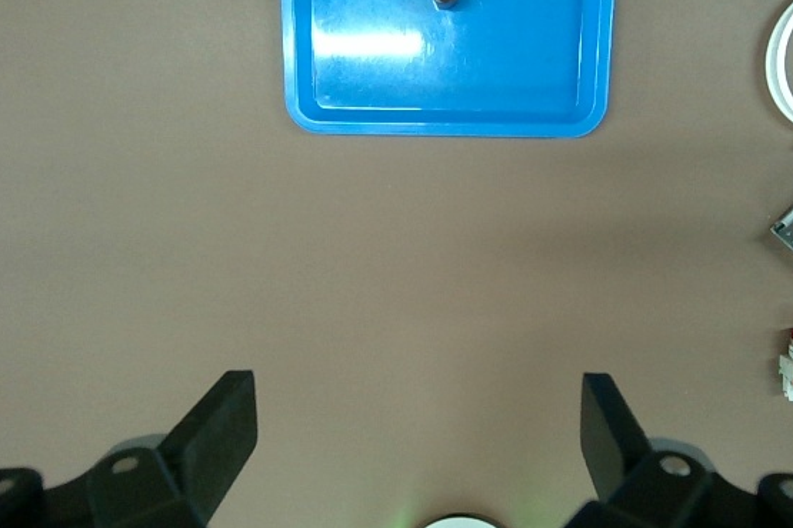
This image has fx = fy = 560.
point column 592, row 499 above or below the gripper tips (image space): below
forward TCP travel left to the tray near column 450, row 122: 16.9 in
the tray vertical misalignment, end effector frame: 4.0 in up
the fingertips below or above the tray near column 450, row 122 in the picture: below
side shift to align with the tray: 0.3 in to the right
